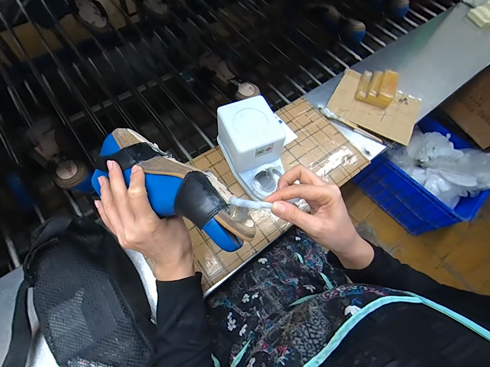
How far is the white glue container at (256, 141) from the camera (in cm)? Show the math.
Opposite edges: (232, 103), (274, 191)
Physical size ≈ 19.2 cm
Size in pixels = √((274 - 232)² + (191 - 103)²) = 98 px
Focal length ≈ 230 px
Distance from the camera = focal length × physical size / size in pixels = 230 × 19.2 / 98 = 45.1 cm
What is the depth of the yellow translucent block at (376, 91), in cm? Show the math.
Opposite edges: (387, 69), (376, 107)
Physical size ≈ 10.1 cm
Size in pixels = √((387 - 376)² + (107 - 69)²) = 40 px
Distance from the camera = focal length × physical size / size in pixels = 230 × 10.1 / 40 = 58.1 cm
